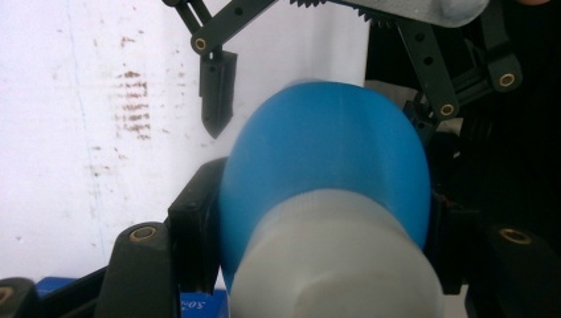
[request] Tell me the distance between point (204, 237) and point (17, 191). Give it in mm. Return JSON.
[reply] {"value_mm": 402}
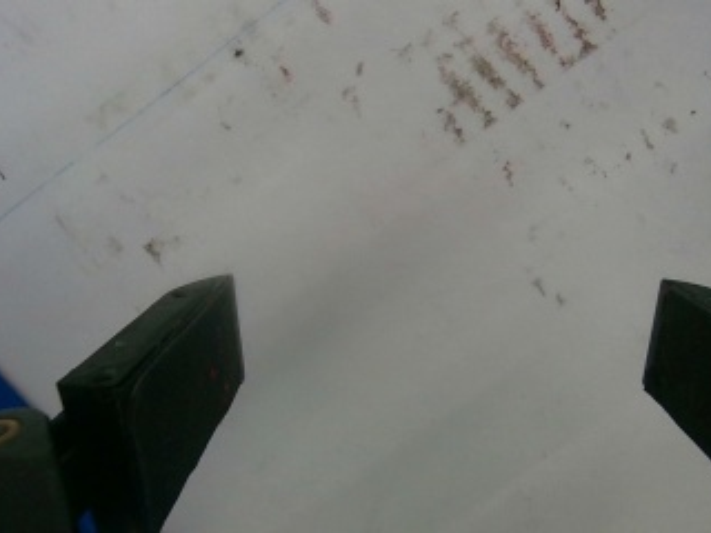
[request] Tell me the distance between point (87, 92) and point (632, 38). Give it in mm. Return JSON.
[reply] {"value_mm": 201}
